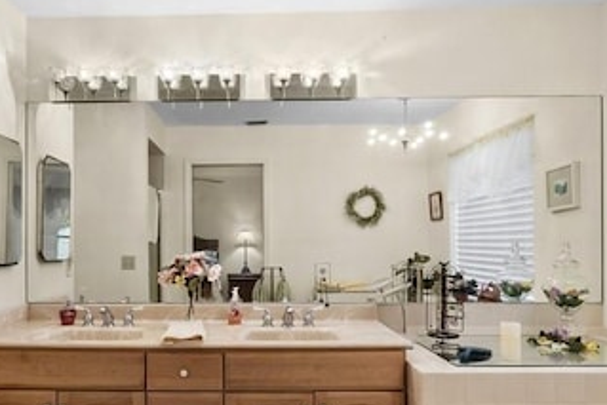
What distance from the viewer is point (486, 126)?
10.5 feet

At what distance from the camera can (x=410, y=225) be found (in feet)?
10.5

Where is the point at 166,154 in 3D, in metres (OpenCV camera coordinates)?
(-0.75, -0.25, 3.08)

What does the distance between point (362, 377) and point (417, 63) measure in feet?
5.45

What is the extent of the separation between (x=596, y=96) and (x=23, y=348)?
10.0 feet

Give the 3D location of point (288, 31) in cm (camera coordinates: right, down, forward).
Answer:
(-10, -89, 312)

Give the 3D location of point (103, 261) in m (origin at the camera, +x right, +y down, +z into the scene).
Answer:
(-1.08, 0.32, 3.00)

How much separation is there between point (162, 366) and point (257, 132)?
1355mm

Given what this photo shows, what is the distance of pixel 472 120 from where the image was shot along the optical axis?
3.21 m

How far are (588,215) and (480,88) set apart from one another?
0.85 meters

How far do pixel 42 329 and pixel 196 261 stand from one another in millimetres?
846

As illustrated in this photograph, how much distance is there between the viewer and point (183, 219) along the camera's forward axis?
306 cm

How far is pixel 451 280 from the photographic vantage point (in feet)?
9.43

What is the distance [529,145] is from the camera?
319 cm

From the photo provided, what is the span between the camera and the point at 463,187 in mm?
3205

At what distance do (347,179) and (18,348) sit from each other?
6.05ft

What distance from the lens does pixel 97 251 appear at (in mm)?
2996

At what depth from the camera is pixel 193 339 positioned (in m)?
2.45
